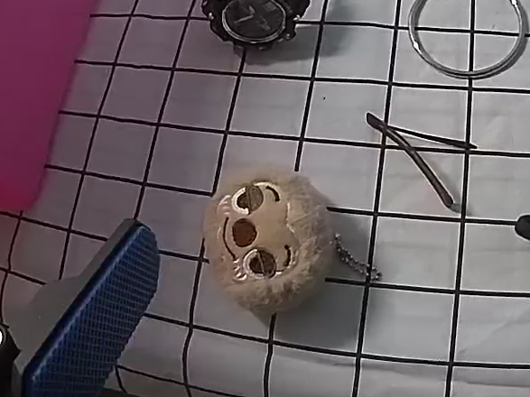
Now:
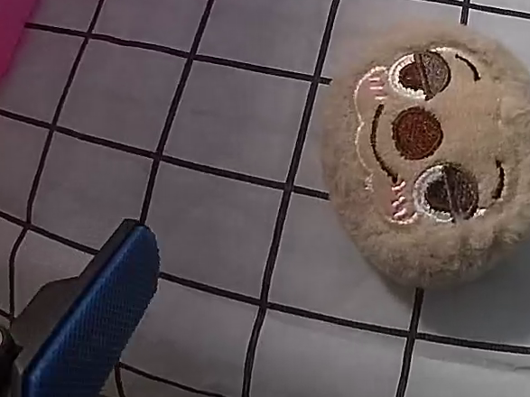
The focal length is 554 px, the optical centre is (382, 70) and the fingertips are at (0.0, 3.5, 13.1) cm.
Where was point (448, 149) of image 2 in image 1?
[259, 241]
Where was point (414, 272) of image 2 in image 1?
[249, 305]
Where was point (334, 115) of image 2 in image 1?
[208, 222]
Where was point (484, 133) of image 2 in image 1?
[277, 232]
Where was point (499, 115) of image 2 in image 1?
[286, 221]
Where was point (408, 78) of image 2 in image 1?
[241, 201]
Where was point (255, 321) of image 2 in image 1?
[187, 336]
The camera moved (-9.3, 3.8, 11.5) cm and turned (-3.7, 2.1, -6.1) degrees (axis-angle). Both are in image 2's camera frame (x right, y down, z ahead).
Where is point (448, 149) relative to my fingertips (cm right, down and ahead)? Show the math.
Match in image 1: (259, 241)
Lens distortion: significant, but it mostly cancels in the depth
Corrected for the turn = (259, 241) rotated by (3.7, -2.1, 6.1) degrees = (224, 189)
Shift in x = 224 − 448 = -224 px
Pixels from centre = 224 − 382 = -158 px
Depth = (focal length × move right − pixels from centre × move ahead) ÷ shift = (554 × (-9.3) − (-158) × 11.5) ÷ (-224) = (-5152.2 − (-1817)) ÷ (-224) = -3335.2 ÷ (-224) = 14.9 cm
Right of the camera = (x − centre x) × depth ÷ focal length = (448 − 382) × 14.9 ÷ 554 = 1.8 cm
Down from the camera = (y − centre y) × depth ÷ focal length = (149 − 70) × 14.9 ÷ 554 = 2.1 cm
Offset = (right, down, depth) − fingertips = (1.8, 2.1, 14.9) − (0.0, 3.5, 13.1) = (1.8, -1.4, 1.8) cm
Between the fingers? no
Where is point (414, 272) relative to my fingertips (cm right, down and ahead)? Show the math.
Match in image 1: (249, 305)
Lens distortion: too large to triangulate
Depth ≈ 13.6 cm
Right of the camera ≈ 0.8 cm
Down from the camera ≈ 5.2 cm
Offset = (right, down, depth) − fingertips = (0.8, 5.2, 13.6) − (0.0, 3.5, 13.1) = (0.8, 1.7, 0.5) cm
Between the fingers? maybe
